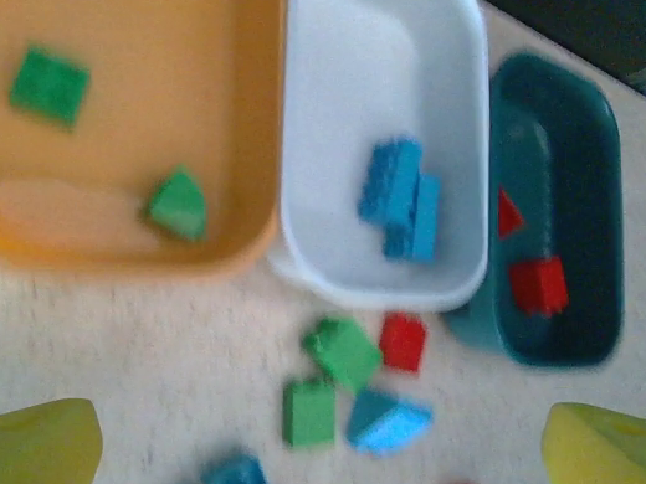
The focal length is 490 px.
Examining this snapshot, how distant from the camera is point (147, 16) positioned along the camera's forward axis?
29.4cm

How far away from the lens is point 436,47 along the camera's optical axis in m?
0.377

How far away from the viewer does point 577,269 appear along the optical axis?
44.0 cm

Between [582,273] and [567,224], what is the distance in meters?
0.049

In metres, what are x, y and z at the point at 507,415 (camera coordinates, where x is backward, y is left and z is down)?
(-0.421, -0.161, 0.151)

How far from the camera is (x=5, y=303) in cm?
24.7

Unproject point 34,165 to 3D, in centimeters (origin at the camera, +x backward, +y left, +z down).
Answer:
(-25.6, 15.6, -4.1)

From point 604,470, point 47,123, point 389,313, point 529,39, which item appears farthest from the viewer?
point 529,39

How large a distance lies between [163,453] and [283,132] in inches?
7.78

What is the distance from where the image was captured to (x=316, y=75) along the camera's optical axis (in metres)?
0.349

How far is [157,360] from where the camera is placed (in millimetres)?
282

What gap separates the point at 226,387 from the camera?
0.986ft

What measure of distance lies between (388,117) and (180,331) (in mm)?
222

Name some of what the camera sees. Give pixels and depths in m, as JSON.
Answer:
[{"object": "orange-yellow rounded plastic tray", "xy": [165, 26], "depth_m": 0.299}, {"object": "white rounded plastic tray", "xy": [382, 26], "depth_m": 0.379}]

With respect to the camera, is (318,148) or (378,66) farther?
(378,66)

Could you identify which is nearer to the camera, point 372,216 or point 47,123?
point 47,123

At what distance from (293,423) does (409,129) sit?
0.236 meters

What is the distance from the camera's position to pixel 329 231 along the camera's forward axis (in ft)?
1.125
